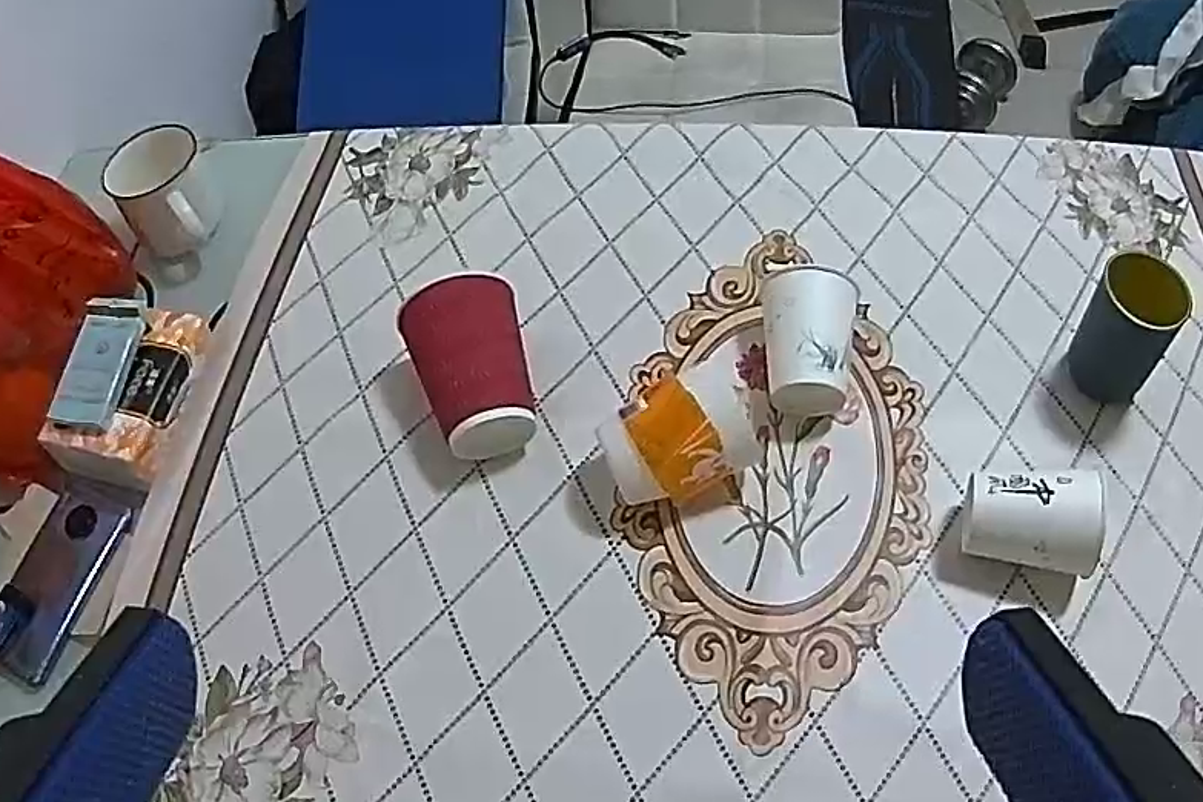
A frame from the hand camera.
- If a plate must go to the left of both the white cup @ <807, 341> and the white mug in the image, which one must it go beside, the white mug or the white cup @ <807, 341>?
- the white mug
- One person says the white mug is left of the orange cup @ <672, 444> in the camera view; another says right. Which word did the correct person use: left or right?
- left
- Which direction, right or left from the camera's perspective, does the orange cup @ <672, 444> travel if someone pushes it directly toward the red paper cup @ <469, 367>?
- left
- If the white cup @ <807, 341> were pushed toward the right edge of the photo, would it get horizontally farther from the red paper cup @ <469, 367>?
- yes
